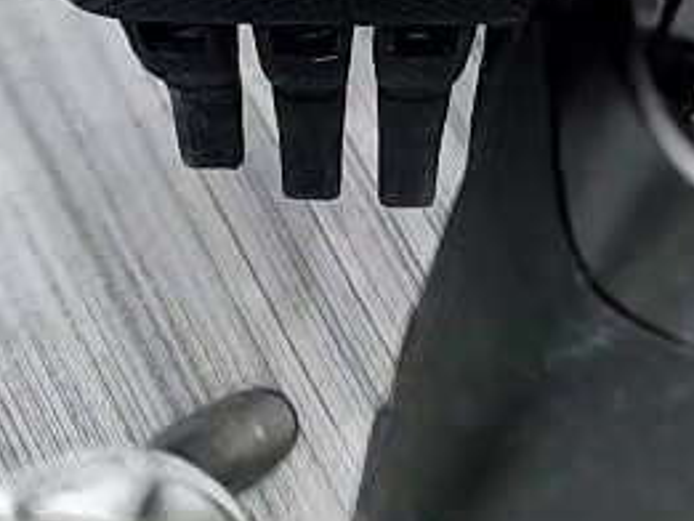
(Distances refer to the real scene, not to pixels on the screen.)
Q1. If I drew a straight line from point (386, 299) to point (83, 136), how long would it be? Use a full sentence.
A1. Point (83, 136) lies at a distance from point (386, 299) of about 22 cm.

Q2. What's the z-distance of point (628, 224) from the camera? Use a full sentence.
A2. The estimated depth of point (628, 224) from the camera is 5 cm.

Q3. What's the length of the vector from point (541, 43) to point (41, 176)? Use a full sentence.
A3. The estimated distance from point (41, 176) to point (541, 43) is 49 cm.

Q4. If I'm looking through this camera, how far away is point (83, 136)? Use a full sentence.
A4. Along the camera's viewing axis, point (83, 136) is 51 cm out.

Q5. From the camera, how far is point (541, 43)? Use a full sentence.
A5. Looking through the camera, point (541, 43) is about 6 cm away.

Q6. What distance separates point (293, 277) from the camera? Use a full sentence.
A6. The camera is separated from point (293, 277) by 52 cm.

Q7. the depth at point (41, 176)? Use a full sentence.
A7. The distance from the camera to point (41, 176) is 50 cm.

